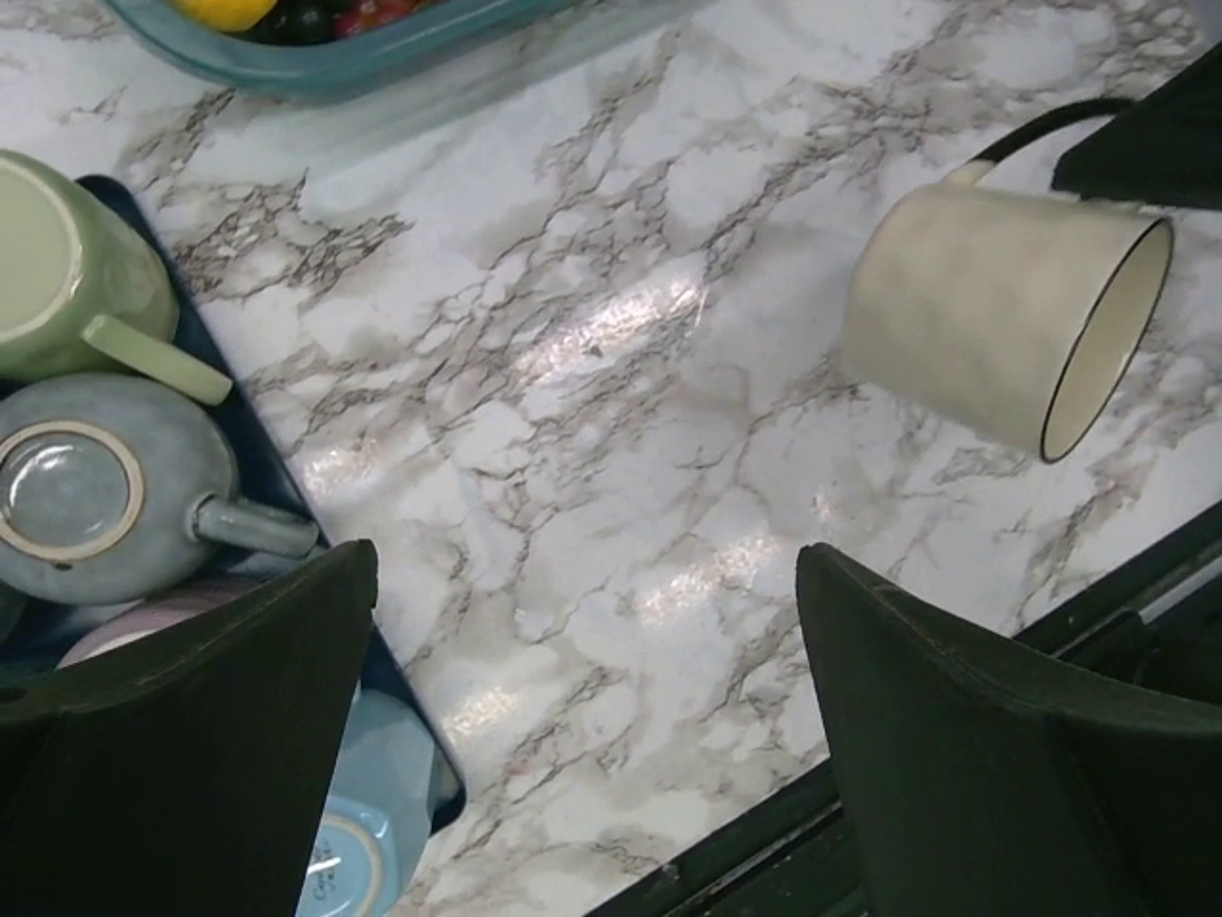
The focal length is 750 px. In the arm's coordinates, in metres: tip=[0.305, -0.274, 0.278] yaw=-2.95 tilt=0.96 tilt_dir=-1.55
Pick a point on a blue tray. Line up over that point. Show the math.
Blue tray: pixel (48, 629)
Spot straight below the gripper: (489, 535)
Gap right in the picture: about -0.207 m
Gap up in the picture: about -0.043 m
Picture right, in the arm's axes = (cos(yaw), sin(yaw)) = (cos(-2.95), sin(-2.95)) = (-0.982, -0.190)
Picture up, in the arm's axes = (-sin(yaw), cos(yaw)) = (0.190, -0.982)
Move = gap right * picture right + gap up * picture up = -0.207 * (-0.982, -0.190) + (-0.043) * (0.190, -0.982) = (0.195, 0.082) m
Target = tip + move = (0.305, -0.274) + (0.195, 0.082) = (0.500, -0.192) m
Distance to move = sqrt(0.195^2 + 0.082^2) = 0.212 m
Lined up before the move (within 0.02 m)? 0.212 >= 0.02, so no
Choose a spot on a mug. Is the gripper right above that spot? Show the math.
Mug: pixel (1003, 306)
Spot straight below the gripper: (489, 535)
Gap right in the picture: about 0.155 m
Gap up in the picture: about 0.078 m
Picture right, in the arm's axes = (cos(yaw), sin(yaw)) = (cos(-2.95), sin(-2.95)) = (-0.982, -0.190)
Picture up, in the arm's axes = (-sin(yaw), cos(yaw)) = (0.190, -0.982)
Move = gap right * picture right + gap up * picture up = 0.155 * (-0.982, -0.190) + 0.078 * (0.190, -0.982) = (-0.137, -0.106) m
Target = tip + move = (0.305, -0.274) + (-0.137, -0.106) = (0.168, -0.380) m
Distance to move = sqrt((-0.137)^2 + (-0.106)^2) = 0.173 m
Lined up (within 0.02 m)? 0.173 >= 0.02, so no
